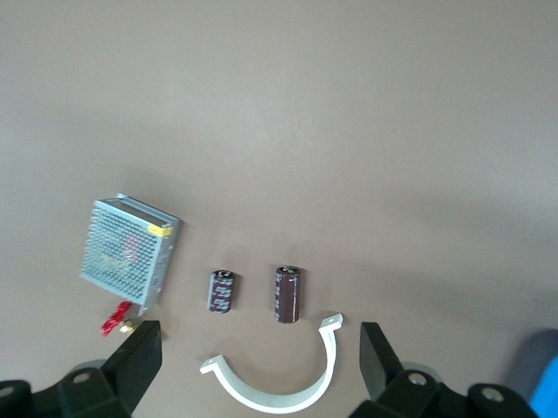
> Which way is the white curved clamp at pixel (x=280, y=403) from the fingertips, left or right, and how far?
0.3 inches right
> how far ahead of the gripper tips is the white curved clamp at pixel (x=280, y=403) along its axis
9.7 inches
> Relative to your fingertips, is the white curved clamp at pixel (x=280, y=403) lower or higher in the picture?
lower
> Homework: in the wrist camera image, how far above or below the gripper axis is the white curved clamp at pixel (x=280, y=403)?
8.0 inches down
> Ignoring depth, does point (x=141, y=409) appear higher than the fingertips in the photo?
no
